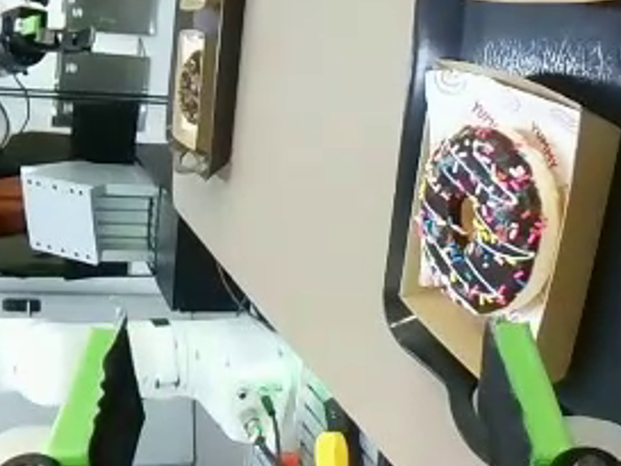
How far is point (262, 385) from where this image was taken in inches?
45.08

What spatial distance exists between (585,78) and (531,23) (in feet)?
0.183

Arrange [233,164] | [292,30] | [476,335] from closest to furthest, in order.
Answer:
[476,335] → [292,30] → [233,164]

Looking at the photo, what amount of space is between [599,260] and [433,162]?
10.8 cm

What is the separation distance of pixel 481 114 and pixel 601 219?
85mm

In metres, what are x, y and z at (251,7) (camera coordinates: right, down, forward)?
(-0.066, -0.249, 0.891)

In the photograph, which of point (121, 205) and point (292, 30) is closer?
point (292, 30)

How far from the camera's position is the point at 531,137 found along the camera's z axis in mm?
375

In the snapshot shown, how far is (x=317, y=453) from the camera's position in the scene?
99.3 cm

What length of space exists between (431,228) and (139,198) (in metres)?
1.831

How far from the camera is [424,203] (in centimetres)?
44.8

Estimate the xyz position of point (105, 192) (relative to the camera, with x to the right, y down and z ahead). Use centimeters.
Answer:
(-54.5, -10.3, 215.4)

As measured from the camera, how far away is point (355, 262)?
63.7 cm

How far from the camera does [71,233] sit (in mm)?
2205

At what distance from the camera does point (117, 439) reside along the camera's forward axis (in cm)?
12.6

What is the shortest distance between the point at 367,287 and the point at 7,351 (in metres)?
0.621

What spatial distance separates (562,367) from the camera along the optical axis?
0.383 meters

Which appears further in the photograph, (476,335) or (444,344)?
(444,344)

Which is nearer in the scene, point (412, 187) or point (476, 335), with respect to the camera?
point (476, 335)

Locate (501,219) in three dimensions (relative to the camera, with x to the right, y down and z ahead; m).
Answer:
(0.089, -0.005, 0.379)

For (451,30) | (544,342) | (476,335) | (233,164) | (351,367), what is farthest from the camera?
(233,164)

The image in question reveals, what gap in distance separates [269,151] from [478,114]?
44.2cm

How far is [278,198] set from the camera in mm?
810
